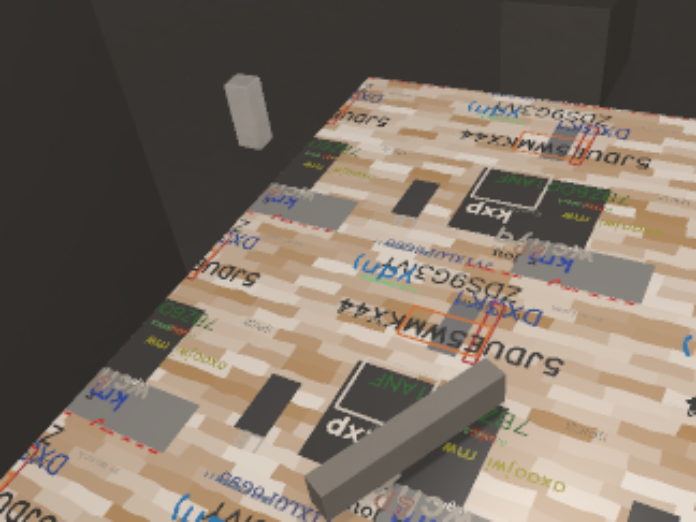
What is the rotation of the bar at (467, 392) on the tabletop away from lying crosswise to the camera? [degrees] 36
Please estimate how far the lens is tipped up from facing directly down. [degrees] 49
